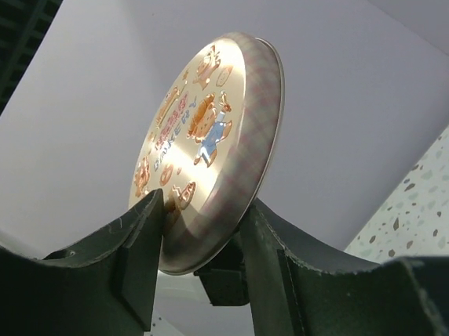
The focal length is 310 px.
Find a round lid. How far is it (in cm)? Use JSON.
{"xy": [206, 153], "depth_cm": 13.3}
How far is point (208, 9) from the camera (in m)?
0.724
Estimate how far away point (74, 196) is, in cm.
84.5
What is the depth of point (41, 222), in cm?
87.0
